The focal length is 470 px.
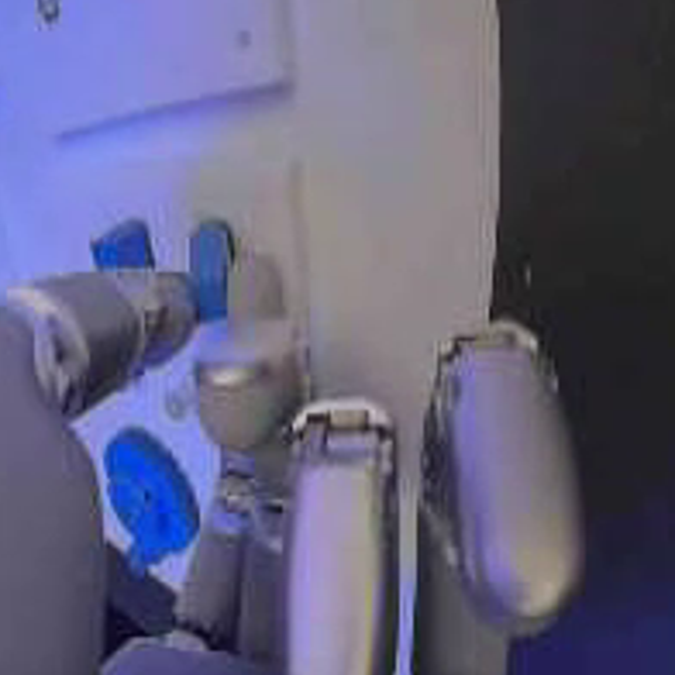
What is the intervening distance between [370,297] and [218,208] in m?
0.049

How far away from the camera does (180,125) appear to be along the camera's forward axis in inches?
5.29

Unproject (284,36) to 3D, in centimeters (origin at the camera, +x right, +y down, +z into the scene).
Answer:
(-1.0, -6.1, 11.2)

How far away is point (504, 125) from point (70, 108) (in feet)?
0.459

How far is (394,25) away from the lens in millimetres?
106

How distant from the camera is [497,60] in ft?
0.344

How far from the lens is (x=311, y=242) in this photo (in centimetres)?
13.4

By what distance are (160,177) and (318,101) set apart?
5.8 cm

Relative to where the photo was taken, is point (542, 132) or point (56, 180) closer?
point (542, 132)

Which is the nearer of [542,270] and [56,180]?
[542,270]

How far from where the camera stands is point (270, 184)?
5.07 inches

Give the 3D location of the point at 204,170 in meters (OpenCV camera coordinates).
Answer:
(-0.038, -0.041, 0.135)

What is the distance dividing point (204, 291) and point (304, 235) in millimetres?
31

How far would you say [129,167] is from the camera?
0.481ft

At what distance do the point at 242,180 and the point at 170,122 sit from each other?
3.0cm

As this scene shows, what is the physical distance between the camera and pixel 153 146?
5.52 inches

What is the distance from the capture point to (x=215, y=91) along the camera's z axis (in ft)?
0.393

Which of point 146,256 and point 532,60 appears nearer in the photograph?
point 532,60

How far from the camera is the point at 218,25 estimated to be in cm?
11.3

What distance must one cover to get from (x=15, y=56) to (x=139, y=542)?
194 mm

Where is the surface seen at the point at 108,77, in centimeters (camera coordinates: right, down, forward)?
(-6.9, -7.0, 13.1)
